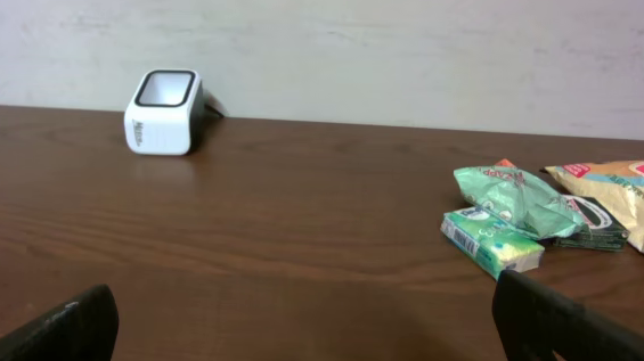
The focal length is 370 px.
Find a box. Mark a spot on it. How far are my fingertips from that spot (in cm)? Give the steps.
Where the fingertips would meet: pixel (295, 312), depth ≈ 9.5 cm
Box: pixel (491, 239), depth ≈ 33.0 cm
Ahead = object depth - fingertip depth = 33.0 - 9.5 = 23.5 cm
Right of the fingertips ≈ 17.5 cm
Down from the fingertips ≈ 2.1 cm
Distance = √(ahead² + right² + down²) = √(23.5² + 17.5² + 2.1²) = 29.4 cm
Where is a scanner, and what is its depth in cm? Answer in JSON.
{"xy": [164, 113], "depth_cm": 48.2}
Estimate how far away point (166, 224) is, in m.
0.38
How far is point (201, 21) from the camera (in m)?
0.55
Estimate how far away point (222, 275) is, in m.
0.33
